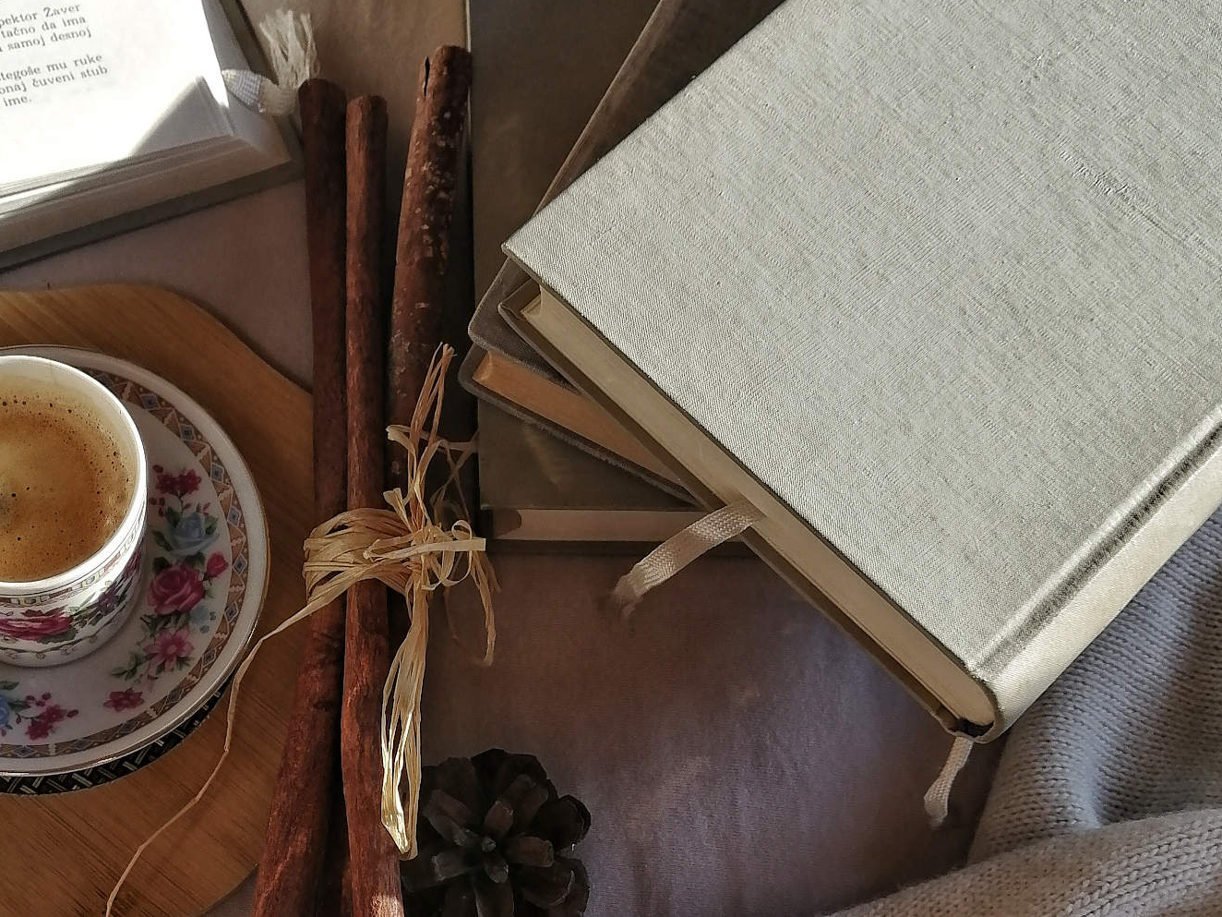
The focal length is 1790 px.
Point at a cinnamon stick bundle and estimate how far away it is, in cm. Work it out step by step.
Location: (400, 402)
Endpoints: (355, 911), (444, 47)
Size in pixels = sqrt((444 - 355)^2 + (911 - 47)^2) = 869 px
Real size ≈ 22.1 cm
Depth = focal length * real size / size in pixels = 1790 * 22.1 / 869 = 45.5 cm
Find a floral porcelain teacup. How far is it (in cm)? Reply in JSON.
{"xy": [5, 603], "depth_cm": 41.0}
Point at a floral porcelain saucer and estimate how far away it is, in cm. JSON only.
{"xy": [84, 690], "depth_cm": 45.4}
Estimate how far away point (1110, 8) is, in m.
0.385
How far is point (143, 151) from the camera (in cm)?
47.7
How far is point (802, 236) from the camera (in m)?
0.370
